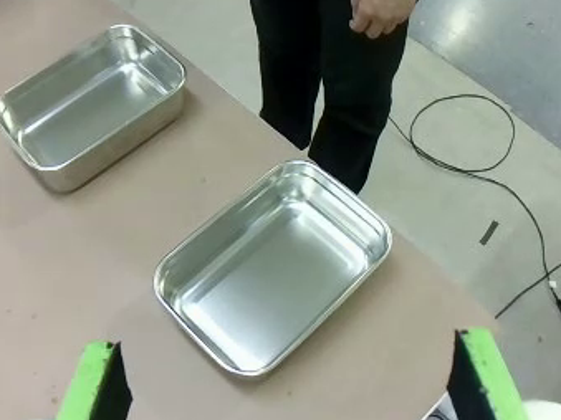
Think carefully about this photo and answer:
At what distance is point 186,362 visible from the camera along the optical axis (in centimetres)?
49.2

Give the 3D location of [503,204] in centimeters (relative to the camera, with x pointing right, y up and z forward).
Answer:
(63.6, 1.3, 162.7)

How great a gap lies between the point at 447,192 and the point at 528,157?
1.028ft

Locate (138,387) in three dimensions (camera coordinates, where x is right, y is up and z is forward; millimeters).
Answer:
(-118, -150, 479)

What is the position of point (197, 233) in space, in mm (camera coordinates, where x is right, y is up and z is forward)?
(-69, -20, 497)

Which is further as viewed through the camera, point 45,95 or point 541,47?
point 541,47

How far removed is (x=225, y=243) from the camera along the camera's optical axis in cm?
53.1

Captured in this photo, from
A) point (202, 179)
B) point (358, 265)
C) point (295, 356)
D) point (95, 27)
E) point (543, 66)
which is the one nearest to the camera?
point (295, 356)

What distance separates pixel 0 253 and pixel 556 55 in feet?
6.554

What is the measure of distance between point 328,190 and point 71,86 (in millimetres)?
305

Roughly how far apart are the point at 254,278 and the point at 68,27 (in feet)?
1.350

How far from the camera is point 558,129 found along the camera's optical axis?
1776 mm

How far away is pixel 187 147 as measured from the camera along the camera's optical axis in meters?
0.607

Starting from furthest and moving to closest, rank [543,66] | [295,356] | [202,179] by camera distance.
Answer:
[543,66]
[202,179]
[295,356]

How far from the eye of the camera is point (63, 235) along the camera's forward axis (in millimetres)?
549

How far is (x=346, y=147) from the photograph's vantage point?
1.313 metres

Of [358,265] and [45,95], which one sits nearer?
[358,265]

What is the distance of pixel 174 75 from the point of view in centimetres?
59.8

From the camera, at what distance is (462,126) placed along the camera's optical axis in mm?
1769

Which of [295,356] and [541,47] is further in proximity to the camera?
[541,47]

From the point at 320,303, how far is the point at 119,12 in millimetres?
448

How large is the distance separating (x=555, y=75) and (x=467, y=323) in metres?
1.690

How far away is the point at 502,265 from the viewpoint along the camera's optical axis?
5.004ft
